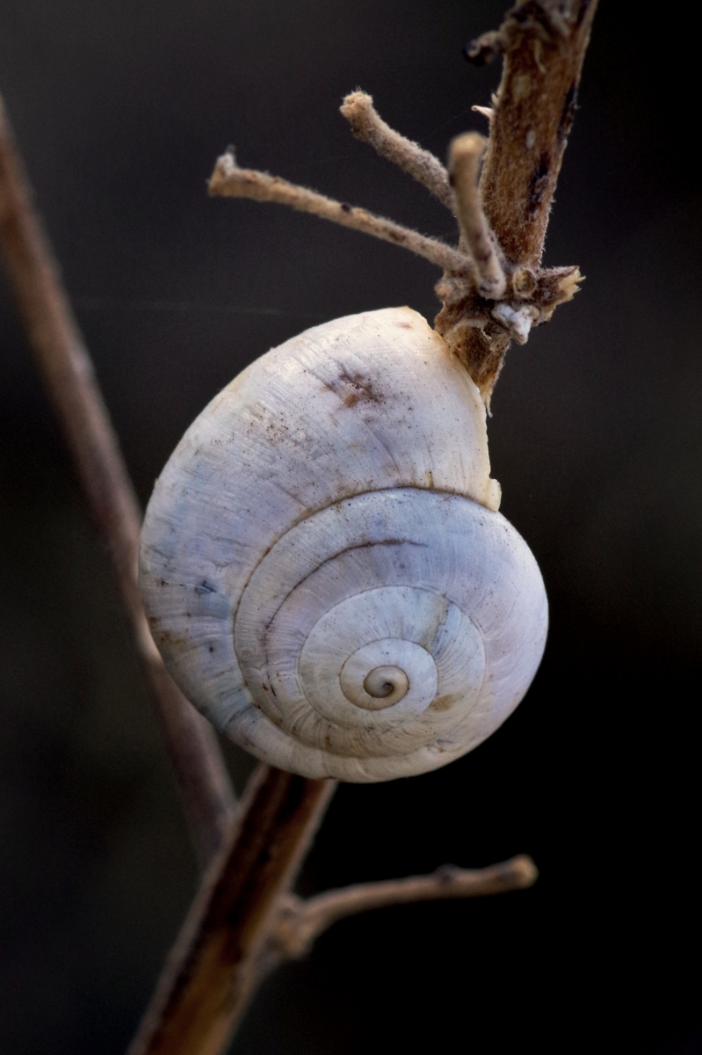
the empty snail shell at (343, 558) depth from viewpoint	4 cm
pixel (193, 627) range from camera	4 cm
estimated depth of the dried plant stem at (392, 892)	5 cm
depth to pixel (381, 681)	4 cm
lens-to-pixel (325, 499) distance	4 cm
d(the empty snail shell at (343, 558), the dried plant stem at (392, 892))	2 cm
pixel (511, 287) observed depth	4 cm
